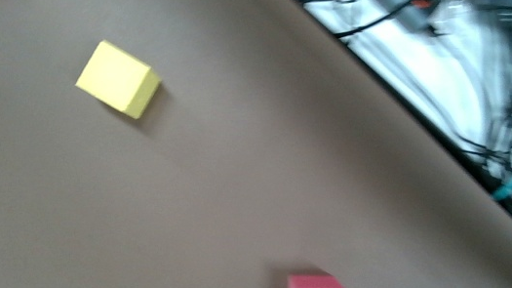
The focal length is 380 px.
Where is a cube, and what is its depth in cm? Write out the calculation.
Location: (114, 76)
Opposite edges: (106, 102), (133, 57)
Apparent size = sqrt((133 - 106)**2 + (102 - 57)**2) = 52 px
True size ~ 6.1 cm
Distance from the camera = focal length * true size / apparent size = 380 * 6.1 / 52 = 44.6 cm
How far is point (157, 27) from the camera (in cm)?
49.7
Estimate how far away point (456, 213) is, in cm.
51.9
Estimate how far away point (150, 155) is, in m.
0.495
